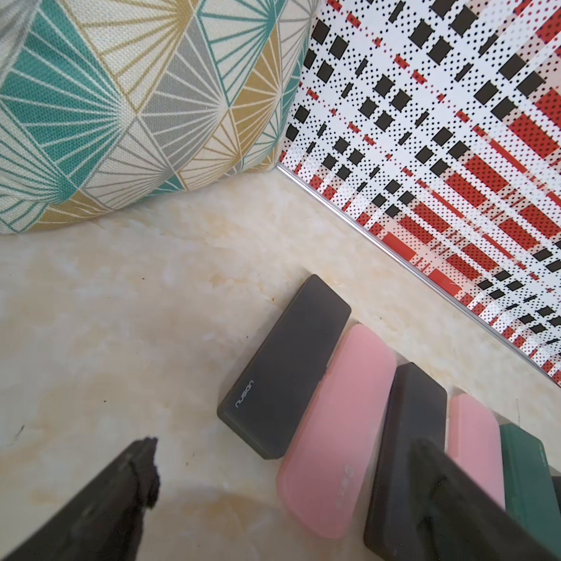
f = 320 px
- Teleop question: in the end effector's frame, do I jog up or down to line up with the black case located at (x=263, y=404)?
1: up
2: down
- 2: down
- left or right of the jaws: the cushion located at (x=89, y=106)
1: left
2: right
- 1: left
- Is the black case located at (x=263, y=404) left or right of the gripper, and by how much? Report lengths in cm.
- 1.4 cm to the left
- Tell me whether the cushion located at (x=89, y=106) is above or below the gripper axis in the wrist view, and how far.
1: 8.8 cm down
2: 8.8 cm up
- 2: 8.8 cm up
